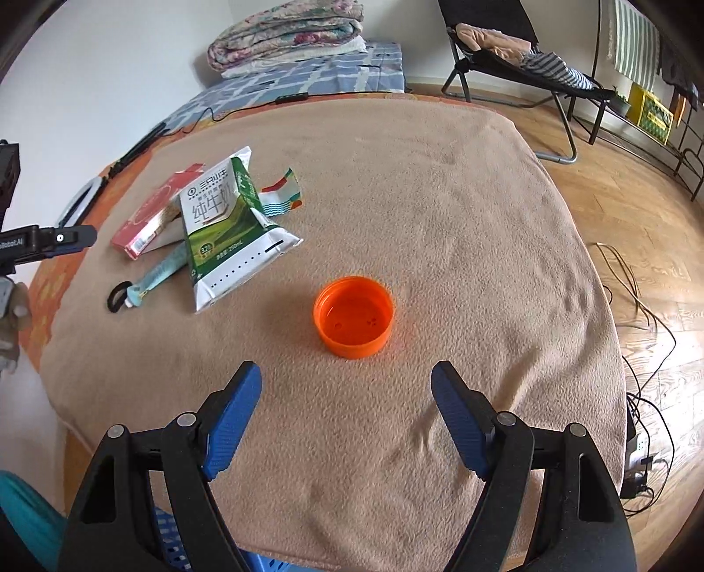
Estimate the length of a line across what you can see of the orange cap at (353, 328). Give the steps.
Actual span ≈ 4.9 cm
Endpoints: (353, 276), (353, 359)
Span in pixels = 359 − 276 = 83 px
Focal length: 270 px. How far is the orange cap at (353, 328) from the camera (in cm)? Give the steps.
Distance from the camera = focal length × actual span / span in pixels = 270 × 4.9 / 83 = 15.9 cm
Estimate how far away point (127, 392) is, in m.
0.161
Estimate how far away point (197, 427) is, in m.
0.067
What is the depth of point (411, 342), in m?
0.160
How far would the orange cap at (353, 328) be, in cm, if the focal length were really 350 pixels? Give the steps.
Distance from the camera = focal length × actual span / span in pixels = 350 × 4.9 / 83 = 20.7 cm
